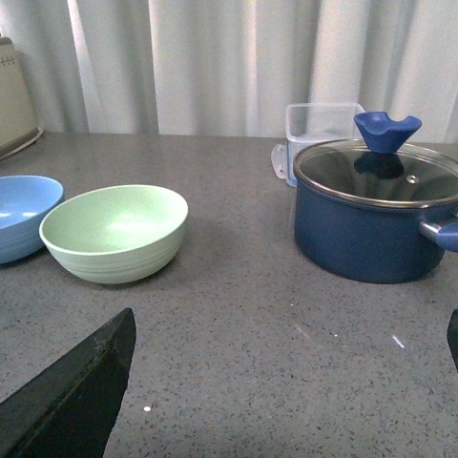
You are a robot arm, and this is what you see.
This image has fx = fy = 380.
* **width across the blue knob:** 5 centimeters
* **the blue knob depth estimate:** 34 centimeters
